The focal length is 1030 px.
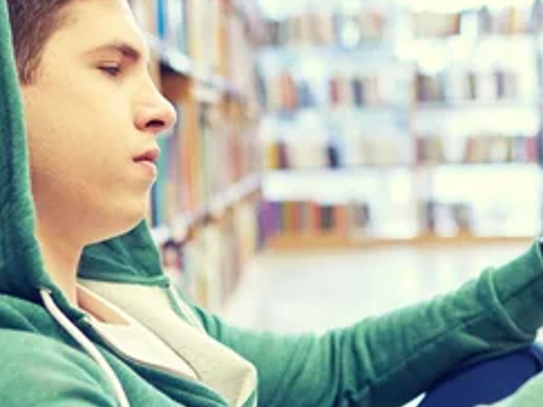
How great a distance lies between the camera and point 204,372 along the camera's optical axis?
3.40 feet

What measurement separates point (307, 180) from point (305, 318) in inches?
127

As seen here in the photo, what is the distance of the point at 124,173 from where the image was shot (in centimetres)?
89

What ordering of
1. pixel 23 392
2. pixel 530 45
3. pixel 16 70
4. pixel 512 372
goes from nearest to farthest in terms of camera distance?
pixel 23 392 < pixel 16 70 < pixel 512 372 < pixel 530 45

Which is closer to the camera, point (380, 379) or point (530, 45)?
point (380, 379)

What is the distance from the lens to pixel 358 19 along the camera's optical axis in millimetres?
6765

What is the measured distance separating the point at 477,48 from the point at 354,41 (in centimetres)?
81

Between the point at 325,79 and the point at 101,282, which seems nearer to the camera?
the point at 101,282

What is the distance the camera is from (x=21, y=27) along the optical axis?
89 centimetres

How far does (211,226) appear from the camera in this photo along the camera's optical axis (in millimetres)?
3483

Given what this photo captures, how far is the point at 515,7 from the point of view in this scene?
661cm

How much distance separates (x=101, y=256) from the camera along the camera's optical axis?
111 cm

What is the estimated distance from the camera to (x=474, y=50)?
678cm

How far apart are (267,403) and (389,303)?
305 cm

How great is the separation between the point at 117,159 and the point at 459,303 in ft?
1.46

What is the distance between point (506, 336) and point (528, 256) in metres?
0.09

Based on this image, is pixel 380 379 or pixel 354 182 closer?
pixel 380 379

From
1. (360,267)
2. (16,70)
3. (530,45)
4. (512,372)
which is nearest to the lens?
(16,70)

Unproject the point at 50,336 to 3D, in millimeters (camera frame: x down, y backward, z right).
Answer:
(104, -804, -173)

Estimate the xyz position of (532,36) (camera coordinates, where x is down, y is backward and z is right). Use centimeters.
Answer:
(-108, -664, 169)

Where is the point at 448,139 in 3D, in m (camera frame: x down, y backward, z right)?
(-0.42, -6.78, 1.16)

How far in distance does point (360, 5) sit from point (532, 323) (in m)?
5.94

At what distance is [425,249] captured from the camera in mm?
6447
